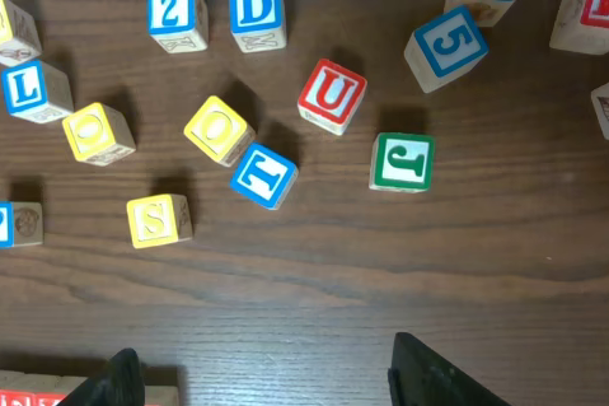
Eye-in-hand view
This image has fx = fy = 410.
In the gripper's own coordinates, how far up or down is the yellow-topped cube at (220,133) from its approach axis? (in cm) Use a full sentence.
For the arm to point straight at the yellow-topped cube at (220,133), its up/down shift in gripper coordinates is 2.0 cm up.
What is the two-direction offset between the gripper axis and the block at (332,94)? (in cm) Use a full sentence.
To line the gripper up with the block at (332,94) in its own frame, it should move 4.3 cm right and 4.2 cm up.
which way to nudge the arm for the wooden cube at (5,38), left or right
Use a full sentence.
For alignment with the wooden cube at (5,38), the direction of travel is left.
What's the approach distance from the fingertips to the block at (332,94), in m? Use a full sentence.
Projected onto the approach axis, the distance from the fingertips to the block at (332,94) comes to 0.172 m.
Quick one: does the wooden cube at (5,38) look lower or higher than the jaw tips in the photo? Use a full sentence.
The wooden cube at (5,38) is higher in the photo.
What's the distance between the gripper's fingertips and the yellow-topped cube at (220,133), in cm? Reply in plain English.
Straight-line range from the fingertips to the yellow-topped cube at (220,133): 17.7 cm.
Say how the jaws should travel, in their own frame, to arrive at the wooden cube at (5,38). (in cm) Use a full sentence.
The fingertips will meet the wooden cube at (5,38) after a gripper-frame move of 16.6 cm left, 7.2 cm up and 22.4 cm forward.
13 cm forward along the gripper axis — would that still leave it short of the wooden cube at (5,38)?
Yes
